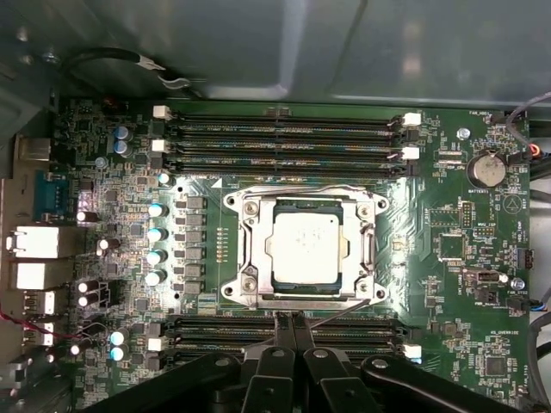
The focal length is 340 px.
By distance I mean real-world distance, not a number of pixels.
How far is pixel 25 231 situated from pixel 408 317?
0.230 metres

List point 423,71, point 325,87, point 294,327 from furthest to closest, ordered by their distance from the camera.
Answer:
point 325,87, point 423,71, point 294,327

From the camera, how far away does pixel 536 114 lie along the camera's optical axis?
22.6cm

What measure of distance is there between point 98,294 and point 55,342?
0.037 meters

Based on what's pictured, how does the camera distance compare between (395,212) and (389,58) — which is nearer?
(389,58)

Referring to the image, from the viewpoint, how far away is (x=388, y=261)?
216 millimetres

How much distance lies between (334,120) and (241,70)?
0.066 meters

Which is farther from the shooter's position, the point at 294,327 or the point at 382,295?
the point at 382,295

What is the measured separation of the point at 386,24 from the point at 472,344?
196 millimetres

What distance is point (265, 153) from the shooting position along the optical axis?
0.215 m

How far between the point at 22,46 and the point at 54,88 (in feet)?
0.095

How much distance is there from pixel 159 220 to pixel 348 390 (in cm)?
16.2

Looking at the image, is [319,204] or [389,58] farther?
[319,204]

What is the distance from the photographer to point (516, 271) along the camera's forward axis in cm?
21.7

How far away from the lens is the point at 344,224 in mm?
209

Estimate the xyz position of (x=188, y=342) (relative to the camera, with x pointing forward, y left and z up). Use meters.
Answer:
(0.209, 0.053, -0.080)

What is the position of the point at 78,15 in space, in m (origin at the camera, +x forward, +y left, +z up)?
(0.138, 0.080, 0.081)

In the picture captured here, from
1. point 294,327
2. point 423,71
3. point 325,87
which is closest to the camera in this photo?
point 294,327

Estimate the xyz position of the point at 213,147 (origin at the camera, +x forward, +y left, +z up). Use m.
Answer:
(0.215, 0.038, 0.041)

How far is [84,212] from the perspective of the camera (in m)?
0.203

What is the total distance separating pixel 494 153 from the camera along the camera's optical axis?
211 mm

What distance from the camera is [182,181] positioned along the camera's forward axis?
0.709ft

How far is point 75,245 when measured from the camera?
203 mm
